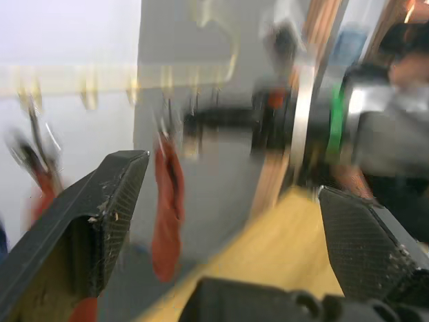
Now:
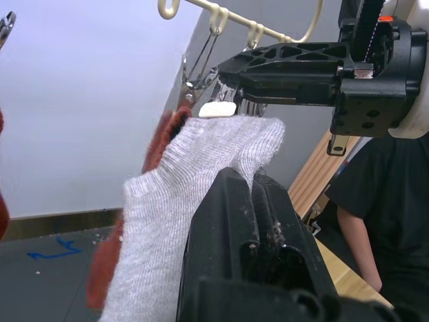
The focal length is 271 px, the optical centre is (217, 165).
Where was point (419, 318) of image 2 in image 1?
on the gripper
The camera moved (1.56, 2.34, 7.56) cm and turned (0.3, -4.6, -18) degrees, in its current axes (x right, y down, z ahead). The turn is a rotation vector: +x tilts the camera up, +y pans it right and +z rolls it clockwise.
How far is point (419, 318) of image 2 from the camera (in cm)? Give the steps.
In image 1: it moves with the camera, so can't triangulate
Depth ≈ 5.1 cm
